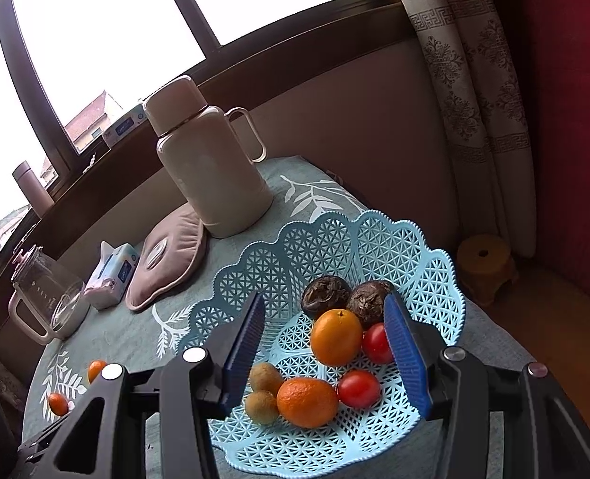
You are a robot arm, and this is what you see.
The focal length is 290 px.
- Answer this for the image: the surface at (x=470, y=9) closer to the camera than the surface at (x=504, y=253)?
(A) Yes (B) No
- A
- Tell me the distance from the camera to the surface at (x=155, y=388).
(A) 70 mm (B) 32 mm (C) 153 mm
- A
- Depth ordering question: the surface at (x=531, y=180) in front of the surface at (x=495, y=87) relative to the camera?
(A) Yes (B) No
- B
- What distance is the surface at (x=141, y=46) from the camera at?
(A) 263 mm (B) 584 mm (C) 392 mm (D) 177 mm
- B
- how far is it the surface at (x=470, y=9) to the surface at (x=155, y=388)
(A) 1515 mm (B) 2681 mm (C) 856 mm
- C
